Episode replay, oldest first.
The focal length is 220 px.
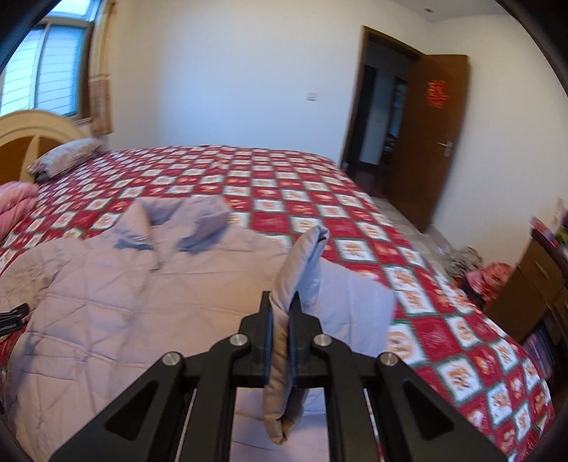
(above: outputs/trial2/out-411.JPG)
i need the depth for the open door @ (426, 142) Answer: 175.7 centimetres
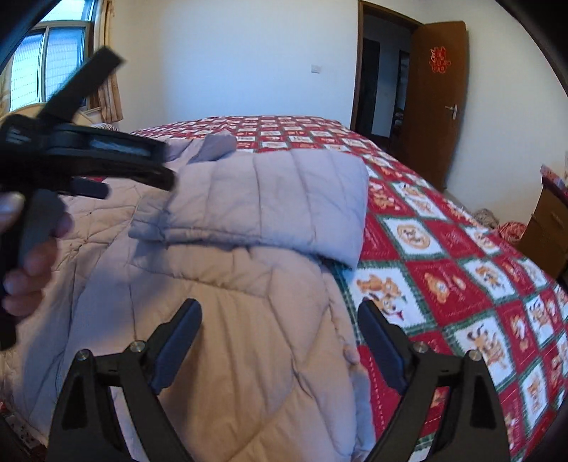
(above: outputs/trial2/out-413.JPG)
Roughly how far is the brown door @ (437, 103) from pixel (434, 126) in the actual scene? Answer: 27.5 centimetres
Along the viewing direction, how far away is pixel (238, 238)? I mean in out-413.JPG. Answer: 16.8 centimetres
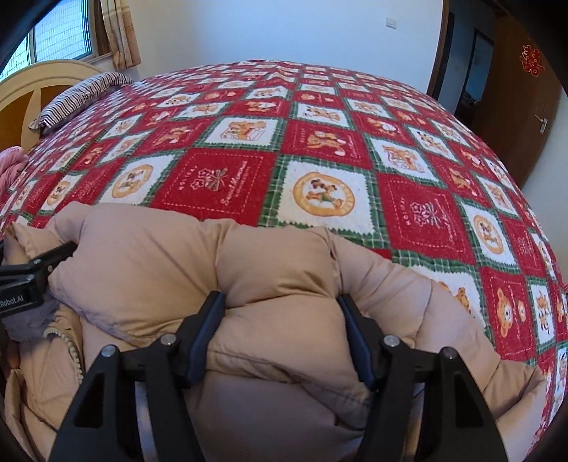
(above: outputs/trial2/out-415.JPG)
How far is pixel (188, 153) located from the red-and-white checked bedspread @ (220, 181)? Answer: 6.8 centimetres
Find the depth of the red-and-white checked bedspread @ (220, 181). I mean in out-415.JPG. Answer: 17.7 centimetres
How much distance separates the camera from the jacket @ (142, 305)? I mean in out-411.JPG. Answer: 26.1 centimetres
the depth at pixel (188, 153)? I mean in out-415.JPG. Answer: 20.4 centimetres
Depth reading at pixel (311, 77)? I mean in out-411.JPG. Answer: 170.9 centimetres
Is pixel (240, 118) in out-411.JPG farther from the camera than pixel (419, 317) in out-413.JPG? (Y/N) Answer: Y
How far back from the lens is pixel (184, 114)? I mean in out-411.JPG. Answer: 176.1 centimetres
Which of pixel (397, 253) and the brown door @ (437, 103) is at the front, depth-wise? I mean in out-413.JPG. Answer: pixel (397, 253)
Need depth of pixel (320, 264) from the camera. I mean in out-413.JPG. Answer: 18.0 centimetres
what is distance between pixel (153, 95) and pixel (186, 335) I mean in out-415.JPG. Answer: 65.0 centimetres
